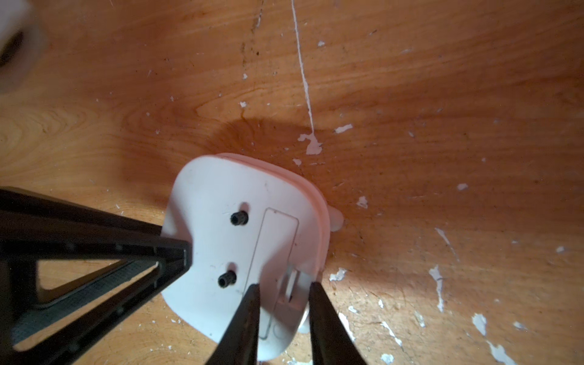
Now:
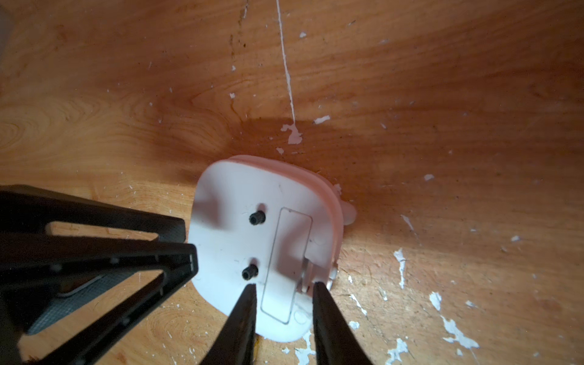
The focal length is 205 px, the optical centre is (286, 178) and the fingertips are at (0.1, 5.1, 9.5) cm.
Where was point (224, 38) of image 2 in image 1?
[235, 46]
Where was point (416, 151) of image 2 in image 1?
[447, 160]
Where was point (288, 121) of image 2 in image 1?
[306, 130]
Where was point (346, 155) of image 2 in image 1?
[372, 166]
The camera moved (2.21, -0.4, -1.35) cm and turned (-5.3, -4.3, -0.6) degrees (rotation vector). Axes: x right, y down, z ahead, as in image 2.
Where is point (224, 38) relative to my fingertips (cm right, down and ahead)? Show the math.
In image 1: (235, 46)
Lens distortion: small
Without the rotation = (235, 46) rotated by (5.3, 4.3, 0.6) degrees = (250, 19)
Parallax in x = 250 - 224 = 26 px
Pixels from centre = 250 - 286 = -36 px
Depth = (focal length * move right - pixels from centre * move ahead) / parallax = (205 * 2.21 - (-36) * (-1.35)) / 26 = (453.05 - 48.6) / 26 = 404.45 / 26 = 15.6 cm
Right of the camera ~ -4.6 cm
Down from the camera ~ -10.0 cm
From the fingertips = (right, down, depth) - fingertips = (-4.6, -10.0, 15.6) - (0.1, 5.1, 9.5) = (-4.7, -15.1, 6.1) cm
Is that point where the fingertips would close? no
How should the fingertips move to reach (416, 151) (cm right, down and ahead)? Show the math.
In image 1: (447, 160)
Lens distortion: small
Without the rotation = (447, 160) rotated by (5.3, 4.3, 0.6) degrees = (476, 141)
Parallax in x = 476 - 416 = 60 px
Pixels from centre = 476 - 286 = 190 px
Depth = (focal length * move right - pixels from centre * move ahead) / parallax = (205 * 2.21 - 190 * (-1.35)) / 60 = (453.05 - (-256.5)) / 60 = 709.55 / 60 = 11.8 cm
Right of the camera = (x - centre x) * depth / focal length = (416 - 286) * 11.8 / 205 = 7.5 cm
Down from the camera = (y - centre y) * depth / focal length = (151 - 178) * 11.8 / 205 = -1.6 cm
From the fingertips = (right, down, depth) - fingertips = (7.5, -1.6, 11.8) - (0.1, 5.1, 9.5) = (7.4, -6.7, 2.3) cm
Is that point where the fingertips would close? no
